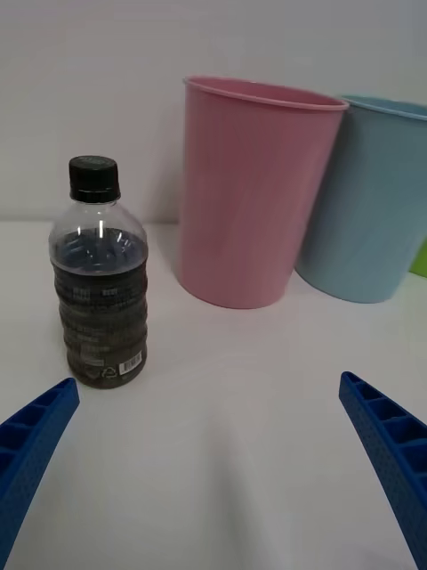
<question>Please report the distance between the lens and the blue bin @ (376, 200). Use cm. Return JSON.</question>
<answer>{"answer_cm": 39.0}</answer>
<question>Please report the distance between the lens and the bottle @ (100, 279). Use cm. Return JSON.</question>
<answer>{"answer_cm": 23.4}</answer>
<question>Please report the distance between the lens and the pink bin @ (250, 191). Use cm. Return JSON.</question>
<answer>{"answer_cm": 33.8}</answer>
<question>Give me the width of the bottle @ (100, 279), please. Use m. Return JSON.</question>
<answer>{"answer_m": 0.063}</answer>
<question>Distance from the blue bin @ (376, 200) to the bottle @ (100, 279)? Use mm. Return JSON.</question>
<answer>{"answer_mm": 317}</answer>
